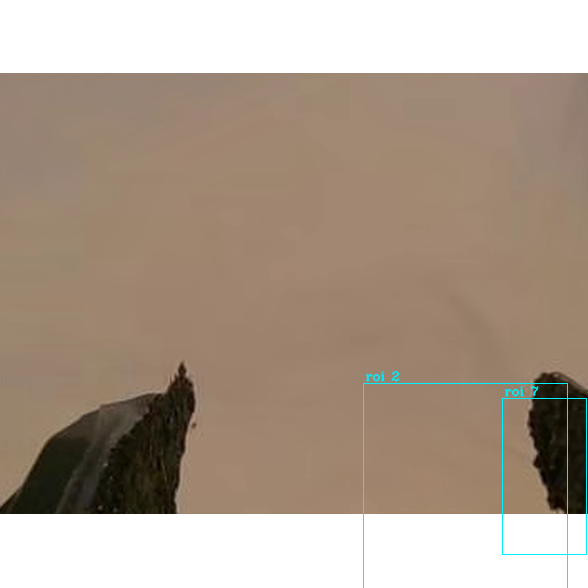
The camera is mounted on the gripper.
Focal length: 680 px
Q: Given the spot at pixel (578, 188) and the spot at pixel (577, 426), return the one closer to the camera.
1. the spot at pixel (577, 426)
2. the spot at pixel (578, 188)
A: 1
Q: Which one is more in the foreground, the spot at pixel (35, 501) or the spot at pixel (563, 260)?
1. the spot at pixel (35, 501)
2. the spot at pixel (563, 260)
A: 1
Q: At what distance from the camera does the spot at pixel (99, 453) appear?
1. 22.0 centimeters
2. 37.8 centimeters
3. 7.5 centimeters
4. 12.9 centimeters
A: 3
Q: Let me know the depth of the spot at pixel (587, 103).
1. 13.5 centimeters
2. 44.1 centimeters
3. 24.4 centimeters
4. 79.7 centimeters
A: 2
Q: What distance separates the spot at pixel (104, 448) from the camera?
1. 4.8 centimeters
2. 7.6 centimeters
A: 2
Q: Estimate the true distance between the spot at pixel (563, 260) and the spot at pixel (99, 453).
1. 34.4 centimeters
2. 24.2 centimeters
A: 1
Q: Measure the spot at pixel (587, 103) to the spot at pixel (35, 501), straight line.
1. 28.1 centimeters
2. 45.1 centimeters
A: 2
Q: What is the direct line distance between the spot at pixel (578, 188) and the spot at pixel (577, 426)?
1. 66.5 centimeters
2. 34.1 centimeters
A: 2
